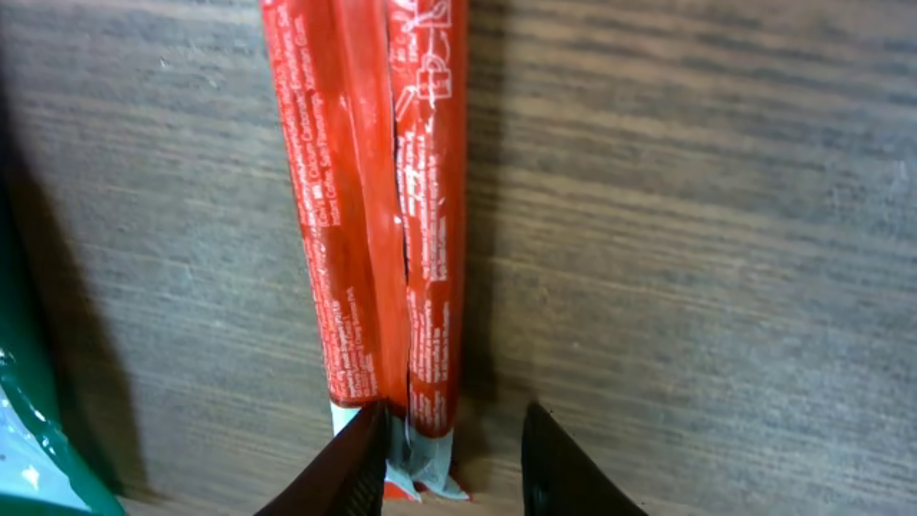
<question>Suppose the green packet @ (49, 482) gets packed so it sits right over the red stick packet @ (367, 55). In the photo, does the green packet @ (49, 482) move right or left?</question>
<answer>Right.</answer>
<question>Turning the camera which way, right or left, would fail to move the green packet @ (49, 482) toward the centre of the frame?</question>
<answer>Right.</answer>
